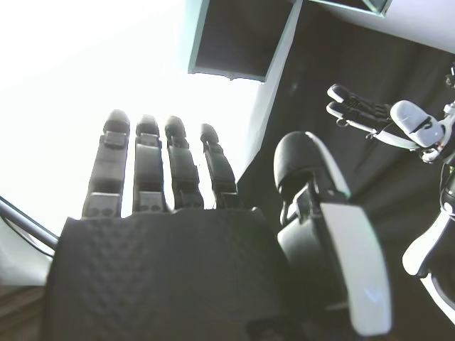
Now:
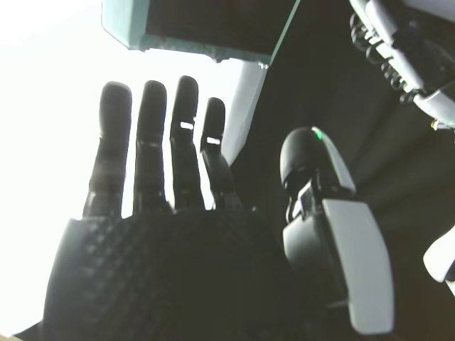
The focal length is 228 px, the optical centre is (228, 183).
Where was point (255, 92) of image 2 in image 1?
[268, 106]
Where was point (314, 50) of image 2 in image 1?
[320, 73]
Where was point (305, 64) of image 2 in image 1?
[313, 84]
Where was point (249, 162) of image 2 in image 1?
[265, 167]
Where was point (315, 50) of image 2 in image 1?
[321, 72]
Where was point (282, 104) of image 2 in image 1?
[294, 118]
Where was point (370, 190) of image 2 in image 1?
[374, 192]
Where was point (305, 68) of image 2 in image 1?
[313, 88]
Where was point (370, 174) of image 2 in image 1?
[372, 178]
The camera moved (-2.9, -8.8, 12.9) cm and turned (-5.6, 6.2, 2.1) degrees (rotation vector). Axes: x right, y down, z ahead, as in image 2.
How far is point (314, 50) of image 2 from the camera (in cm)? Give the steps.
Match in image 1: (320, 73)
Lens distortion: small
Without the rotation = (320, 73) rotated by (5.6, -6.2, -2.1) degrees = (292, 46)
Shift in x = 292 − 314 = -22 px
Pixels from centre = 292 − 228 = 64 px
Depth = (focal length × move right − pixels from centre × move ahead) / shift = (228 × (-2.9) − 64 × 12.9) / (-22) = (-661.2 − 825.6) / (-22) = -1486.8 / (-22) = 67.6 cm
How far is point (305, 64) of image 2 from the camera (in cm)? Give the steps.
Match in image 1: (313, 84)
Lens distortion: small
Without the rotation = (313, 84) rotated by (5.6, -6.2, -2.1) degrees = (285, 57)
Shift in x = 285 − 305 = -20 px
Pixels from centre = 285 − 228 = 57 px
Depth = (focal length × move right − pixels from centre × move ahead) / shift = (228 × (-2.9) − 57 × 12.9) / (-20) = (-661.2 − 735.3) / (-20) = -1396.5 / (-20) = 69.8 cm
